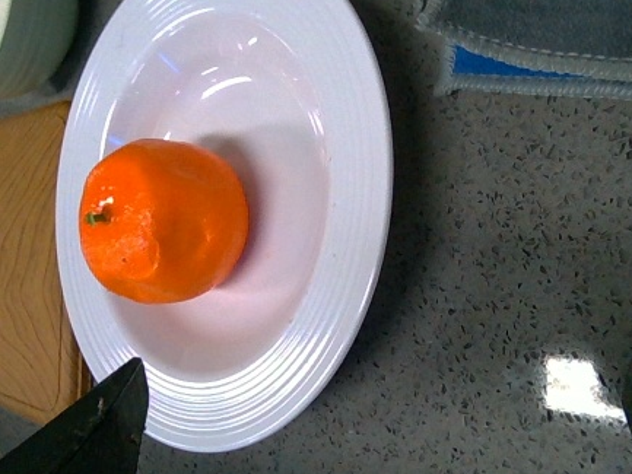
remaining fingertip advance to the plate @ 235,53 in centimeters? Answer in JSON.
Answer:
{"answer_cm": 19.9}
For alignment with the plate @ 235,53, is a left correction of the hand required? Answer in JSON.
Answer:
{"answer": true}
